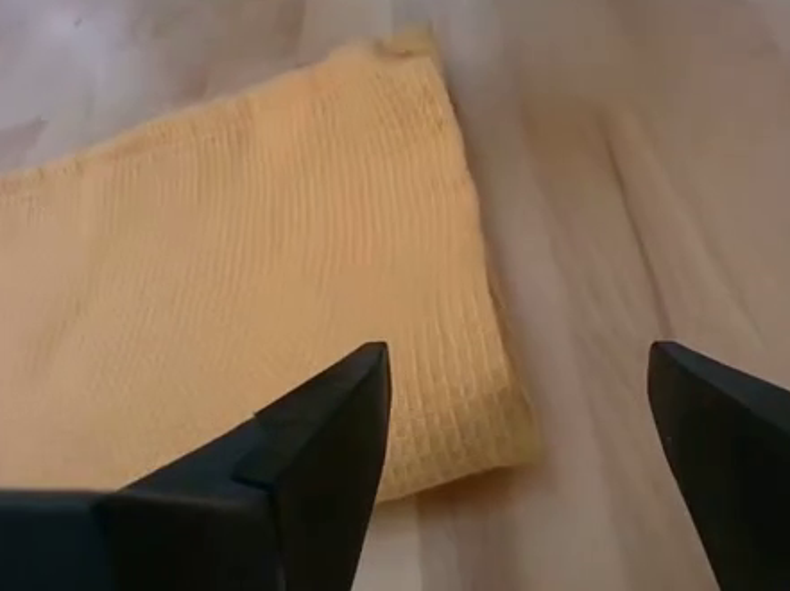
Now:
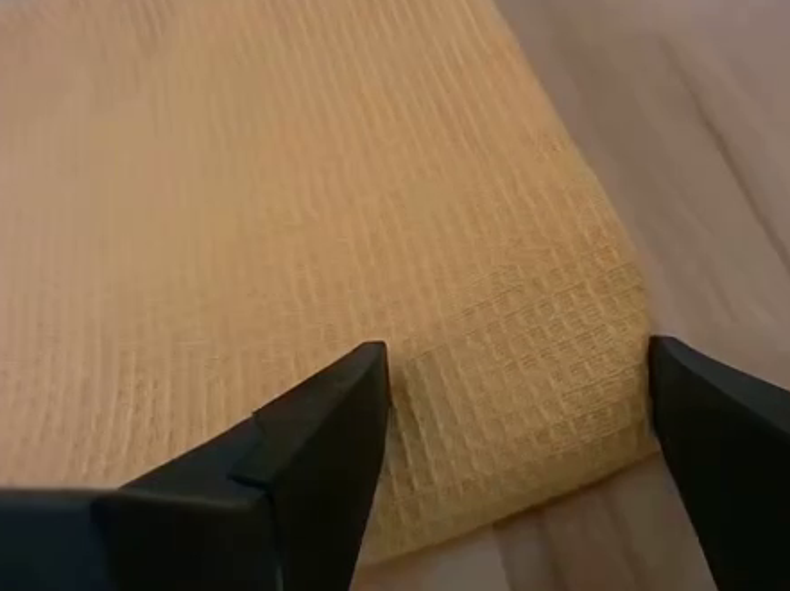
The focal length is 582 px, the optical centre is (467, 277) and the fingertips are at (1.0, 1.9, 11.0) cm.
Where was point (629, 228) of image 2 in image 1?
[543, 258]
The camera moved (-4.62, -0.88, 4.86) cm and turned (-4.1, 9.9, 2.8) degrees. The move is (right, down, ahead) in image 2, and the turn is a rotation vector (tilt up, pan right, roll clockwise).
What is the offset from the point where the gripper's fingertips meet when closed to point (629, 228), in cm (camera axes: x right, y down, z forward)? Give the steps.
In image 1: (543, 258)
Lens distortion: small
Corrected for the turn = (543, 258) rotated by (4.1, -9.9, -2.8) degrees = (440, 215)
Disparity in x = 440 - 629 = -189 px
Pixels from centre = 440 - 467 = -27 px
Depth = (focal length * move right - pixels from centre * move ahead) / disparity = (582 * (-4.62) - (-27) * 4.86) / (-189) = (-2688.84 - (-131.22)) / (-189) = -2557.62 / (-189) = 13.5 cm
Right of the camera = (x - centre x) * depth / focal length = (629 - 467) * 13.5 / 582 = 3.8 cm
Down from the camera = (y - centre y) * depth / focal length = (228 - 277) * 13.5 / 582 = -1.1 cm
Offset = (right, down, depth) - fingertips = (3.8, -1.1, 13.5) - (1.0, 1.9, 11.0) = (2.8, -3.0, 2.5) cm
Between the fingers? no
